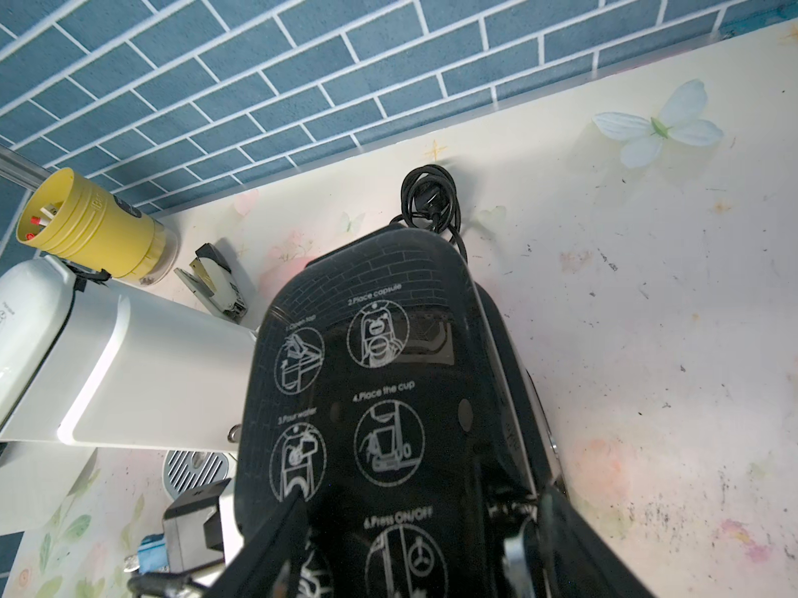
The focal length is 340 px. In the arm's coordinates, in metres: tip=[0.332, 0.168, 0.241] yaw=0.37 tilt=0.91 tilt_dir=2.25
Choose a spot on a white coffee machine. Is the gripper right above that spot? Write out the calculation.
White coffee machine: pixel (86, 373)
Going straight down, the gripper lands at: (415, 502)
Error right in the image ≈ -0.259 m
Error up in the image ≈ 0.059 m
Image right, in the arm's axes = (cos(yaw), sin(yaw)) = (cos(0.37), sin(0.37)) = (0.932, 0.362)
Image up, in the arm's axes = (-sin(yaw), cos(yaw)) = (-0.362, 0.932)
Move = error right · image right + error up · image up = -0.259 · (0.932, 0.362) + 0.059 · (-0.362, 0.932) = (-0.263, -0.039) m
Goal = tip + move = (0.332, 0.168) + (-0.263, -0.039) = (0.069, 0.129) m
Length of the move = √((-0.263)² + (-0.039)²) = 0.266 m
Lined up (within 0.02 m)? 0.266 ≥ 0.02, so no
